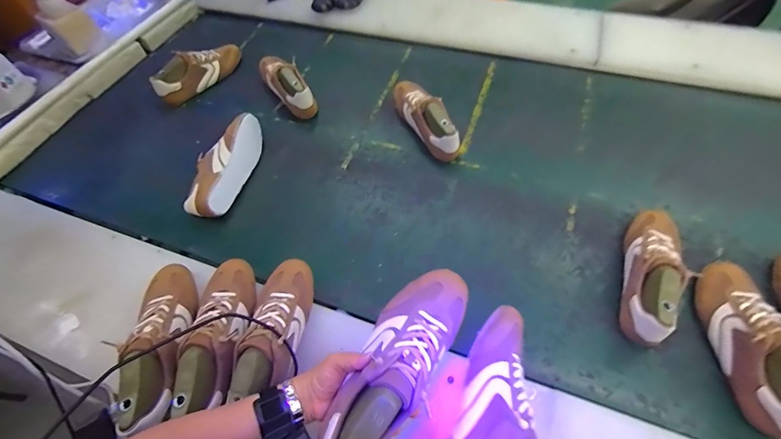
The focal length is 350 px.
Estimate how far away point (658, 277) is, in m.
0.600
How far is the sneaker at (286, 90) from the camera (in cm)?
98.2
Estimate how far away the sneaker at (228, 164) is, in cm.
82.9
